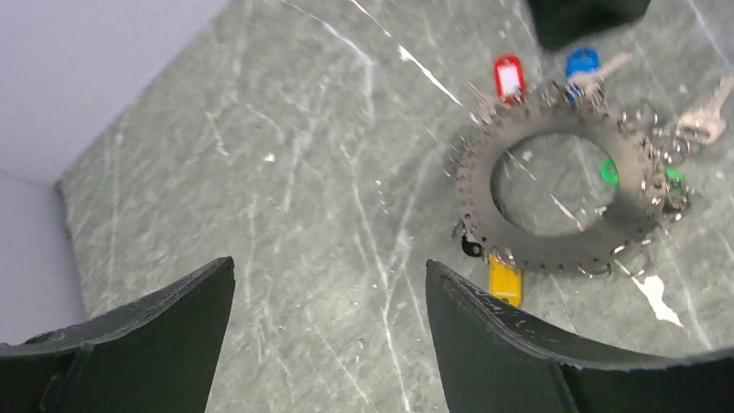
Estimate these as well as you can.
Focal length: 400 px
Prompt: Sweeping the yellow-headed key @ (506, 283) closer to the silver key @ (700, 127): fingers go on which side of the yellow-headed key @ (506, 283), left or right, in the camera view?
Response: Left

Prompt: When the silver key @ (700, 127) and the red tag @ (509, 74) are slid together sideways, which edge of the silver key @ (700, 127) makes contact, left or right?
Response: Left

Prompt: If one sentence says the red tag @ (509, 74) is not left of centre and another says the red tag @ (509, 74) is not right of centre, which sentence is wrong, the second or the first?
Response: The second

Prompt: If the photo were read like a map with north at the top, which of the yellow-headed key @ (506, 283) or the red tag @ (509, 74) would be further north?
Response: The red tag

